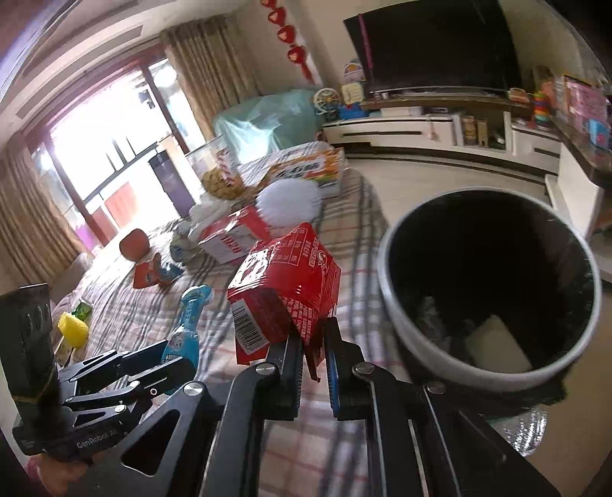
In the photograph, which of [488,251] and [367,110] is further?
[367,110]

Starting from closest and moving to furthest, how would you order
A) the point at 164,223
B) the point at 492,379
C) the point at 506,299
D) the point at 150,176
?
1. the point at 492,379
2. the point at 506,299
3. the point at 164,223
4. the point at 150,176

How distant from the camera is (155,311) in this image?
0.284 meters

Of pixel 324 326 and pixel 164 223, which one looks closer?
pixel 324 326

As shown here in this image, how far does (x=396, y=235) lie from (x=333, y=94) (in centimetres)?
200.3

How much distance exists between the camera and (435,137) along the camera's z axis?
1.212 m

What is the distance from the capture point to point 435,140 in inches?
48.30

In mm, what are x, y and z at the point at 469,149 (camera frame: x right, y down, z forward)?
(993, -699, 1092)

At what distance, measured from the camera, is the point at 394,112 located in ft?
4.357

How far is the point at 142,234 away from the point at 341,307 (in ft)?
1.879

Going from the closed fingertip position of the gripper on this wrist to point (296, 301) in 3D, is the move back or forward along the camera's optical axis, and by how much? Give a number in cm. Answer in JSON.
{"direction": "back", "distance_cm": 3.0}

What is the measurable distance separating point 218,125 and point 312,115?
955 mm

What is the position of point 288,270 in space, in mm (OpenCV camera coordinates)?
(-10, 4, 107)

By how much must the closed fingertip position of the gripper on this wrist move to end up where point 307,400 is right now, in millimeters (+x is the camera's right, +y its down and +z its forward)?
(-3, 53, 5)

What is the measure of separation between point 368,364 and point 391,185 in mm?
1396

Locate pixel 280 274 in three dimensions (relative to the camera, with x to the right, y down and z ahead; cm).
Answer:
(-1.3, 0.5, 10.4)

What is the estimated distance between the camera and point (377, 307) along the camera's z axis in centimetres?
15.7

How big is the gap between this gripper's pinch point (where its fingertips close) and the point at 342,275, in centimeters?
7.3

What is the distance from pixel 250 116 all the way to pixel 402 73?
134.5cm

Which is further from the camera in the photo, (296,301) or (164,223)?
(164,223)

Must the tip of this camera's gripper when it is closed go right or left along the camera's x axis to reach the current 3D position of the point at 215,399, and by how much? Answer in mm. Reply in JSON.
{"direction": "left", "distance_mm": 32}

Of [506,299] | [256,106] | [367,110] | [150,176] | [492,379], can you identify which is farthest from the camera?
[150,176]

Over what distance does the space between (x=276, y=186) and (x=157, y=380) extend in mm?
230

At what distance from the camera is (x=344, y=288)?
183 mm

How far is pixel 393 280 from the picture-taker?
0.528 ft

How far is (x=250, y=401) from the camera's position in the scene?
0.060 m

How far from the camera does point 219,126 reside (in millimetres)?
1931
